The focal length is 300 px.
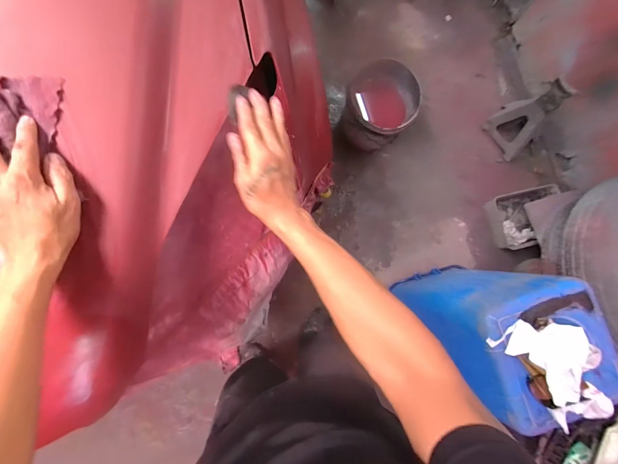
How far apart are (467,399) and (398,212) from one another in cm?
126.8

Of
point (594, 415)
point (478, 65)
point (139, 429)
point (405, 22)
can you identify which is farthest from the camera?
point (478, 65)

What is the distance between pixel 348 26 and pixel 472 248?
1226 mm

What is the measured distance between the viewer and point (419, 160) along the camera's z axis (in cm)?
142.8

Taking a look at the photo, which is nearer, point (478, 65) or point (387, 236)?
point (387, 236)

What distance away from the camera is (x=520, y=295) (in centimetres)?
79.3

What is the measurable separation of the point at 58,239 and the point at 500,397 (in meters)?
1.015

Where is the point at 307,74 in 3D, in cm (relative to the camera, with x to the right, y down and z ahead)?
(-0.3, -31.3, 60.5)

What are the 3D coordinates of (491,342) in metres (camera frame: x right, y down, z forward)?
(0.479, 0.290, 0.795)

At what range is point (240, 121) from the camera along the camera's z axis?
0.390m

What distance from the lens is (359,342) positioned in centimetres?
36.0

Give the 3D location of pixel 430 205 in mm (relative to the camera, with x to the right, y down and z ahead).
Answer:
(579, -124, 1454)

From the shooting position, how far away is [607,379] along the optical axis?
79.3 cm

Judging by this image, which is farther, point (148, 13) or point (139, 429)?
point (139, 429)

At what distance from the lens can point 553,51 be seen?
4.620ft

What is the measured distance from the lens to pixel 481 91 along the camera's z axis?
1652mm

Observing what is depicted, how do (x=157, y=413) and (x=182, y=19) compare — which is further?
(x=157, y=413)

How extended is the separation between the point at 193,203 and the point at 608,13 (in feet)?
5.731

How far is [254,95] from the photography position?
41.3cm

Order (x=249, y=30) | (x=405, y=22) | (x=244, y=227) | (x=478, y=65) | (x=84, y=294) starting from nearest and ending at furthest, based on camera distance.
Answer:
(x=84, y=294) < (x=249, y=30) < (x=244, y=227) < (x=405, y=22) < (x=478, y=65)

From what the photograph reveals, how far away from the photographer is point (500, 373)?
2.598 ft

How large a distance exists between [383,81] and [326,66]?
1.061ft
